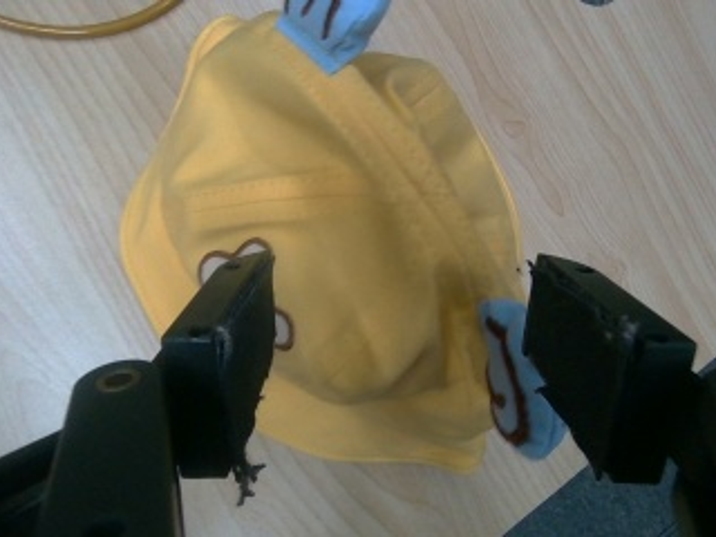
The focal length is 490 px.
> Which is further into the scene, the hat @ (327, 224) or the surface at (97, 318)?
The surface at (97, 318)
> whats closer to the camera the surface at (27, 276) or the surface at (674, 36)
The surface at (27, 276)
> From the viewpoint of this shot, is the surface at (92, 424) under 0.03 m away?
No
> Estimate depth: the surface at (538, 415).
0.103 m
> Report the point-to-point distance between the surface at (27, 166) and the hat @ (327, 224).
0.166 m
